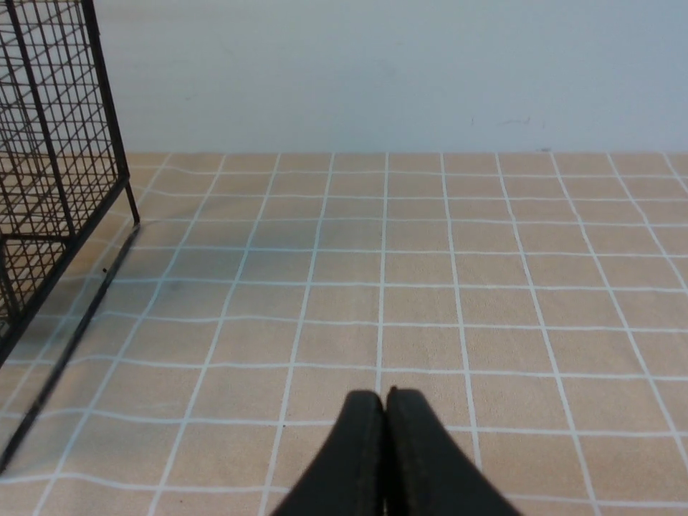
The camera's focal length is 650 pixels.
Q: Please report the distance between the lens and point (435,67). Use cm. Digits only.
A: 53.7
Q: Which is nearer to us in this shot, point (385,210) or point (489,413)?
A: point (489,413)
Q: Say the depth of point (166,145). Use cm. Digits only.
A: 59.4
